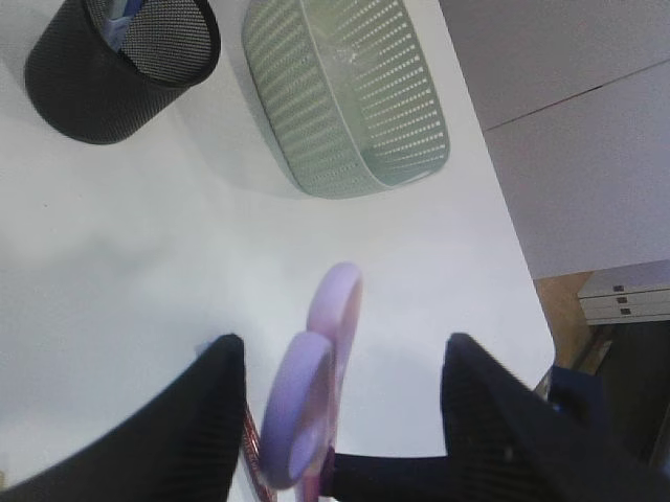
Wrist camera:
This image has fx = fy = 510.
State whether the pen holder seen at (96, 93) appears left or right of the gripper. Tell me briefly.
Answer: Left, judging by the image.
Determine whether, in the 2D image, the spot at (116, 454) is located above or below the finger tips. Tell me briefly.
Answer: The spot at (116, 454) appears below the finger tips in the 2D image.
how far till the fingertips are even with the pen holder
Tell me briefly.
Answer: 20.6 cm ahead.
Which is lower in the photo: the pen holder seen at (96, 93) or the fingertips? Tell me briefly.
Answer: The fingertips are lower in the photo.
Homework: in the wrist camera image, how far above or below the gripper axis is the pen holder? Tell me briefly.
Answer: 4.1 cm up in the wrist view.
